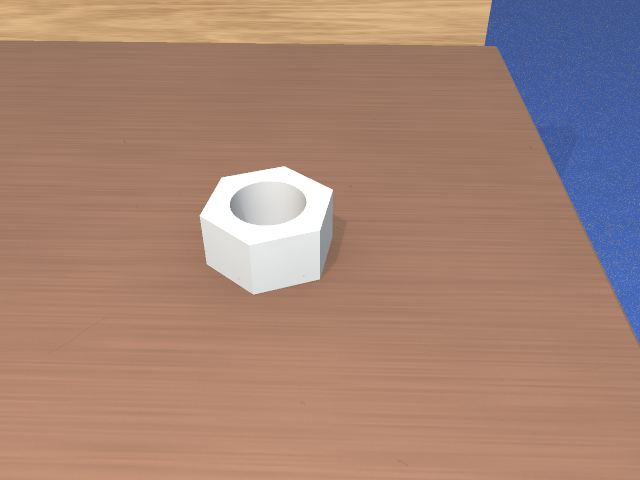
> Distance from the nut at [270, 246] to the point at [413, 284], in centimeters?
4.9 centimeters
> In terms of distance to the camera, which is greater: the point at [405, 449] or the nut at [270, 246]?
The nut at [270, 246]
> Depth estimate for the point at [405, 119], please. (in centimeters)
29.2 centimeters
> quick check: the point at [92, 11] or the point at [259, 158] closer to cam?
The point at [259, 158]
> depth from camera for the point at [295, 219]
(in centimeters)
19.9 centimeters
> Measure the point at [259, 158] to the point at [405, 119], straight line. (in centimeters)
7.3 centimeters
